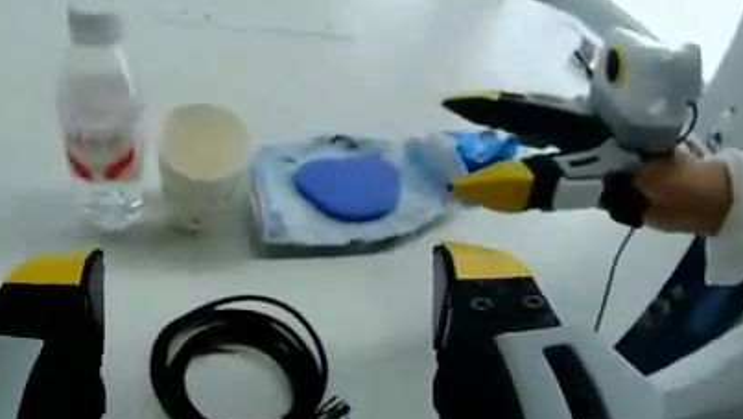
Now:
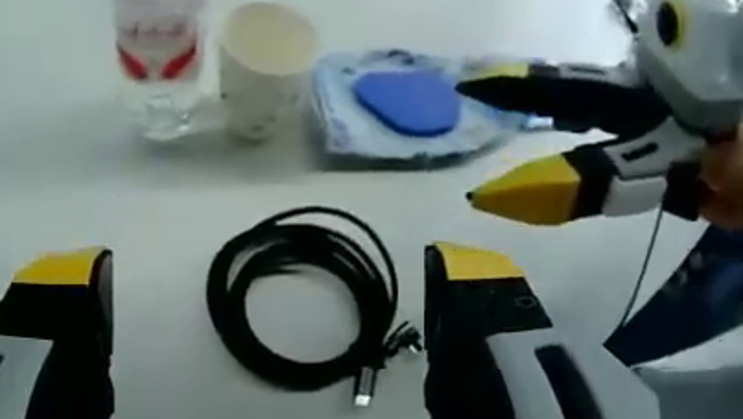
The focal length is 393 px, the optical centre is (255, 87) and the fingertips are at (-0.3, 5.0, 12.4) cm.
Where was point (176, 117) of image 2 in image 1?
[123, 207]
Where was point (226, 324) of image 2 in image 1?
[167, 396]
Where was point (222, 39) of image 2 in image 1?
[160, 142]
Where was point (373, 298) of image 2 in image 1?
[304, 376]
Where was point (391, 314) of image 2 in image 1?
[322, 390]
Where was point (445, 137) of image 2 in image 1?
[382, 221]
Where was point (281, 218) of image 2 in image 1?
[217, 304]
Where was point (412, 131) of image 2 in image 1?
[349, 217]
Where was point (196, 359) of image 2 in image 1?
out of view
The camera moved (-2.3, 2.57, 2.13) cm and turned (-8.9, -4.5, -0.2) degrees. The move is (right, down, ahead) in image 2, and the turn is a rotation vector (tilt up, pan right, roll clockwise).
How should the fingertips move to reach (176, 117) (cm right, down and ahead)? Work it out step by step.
Match in image 1: (123, 207)
Lens distortion: too large to triangulate
Estimated depth ≈ 26.2 cm
Right of the camera = (x - centre x) × depth / focal length = (176 - 255) × 26.2 / 393 = -5.3 cm
Down from the camera = (y - centre y) × depth / focal length = (117 - 87) × 26.2 / 393 = 2.0 cm
Offset = (right, down, depth) - fingertips = (-5.3, 2.0, 26.2) - (-0.3, 5.0, 12.4) = (-5.0, -3.0, 13.8) cm
Would the fingertips close on that exact spot? no
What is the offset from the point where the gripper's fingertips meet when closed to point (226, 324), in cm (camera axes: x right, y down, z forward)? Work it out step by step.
Match in image 1: (167, 396)
Lens distortion: too large to triangulate
Estimated depth ≈ 18.6 cm
Right of the camera ≈ -1.6 cm
Down from the camera ≈ 13.0 cm
Offset = (right, down, depth) - fingertips = (-1.6, 13.0, 18.6) - (-0.3, 5.0, 12.4) = (-1.3, 8.0, 6.2) cm
Would the fingertips close on that exact spot? no
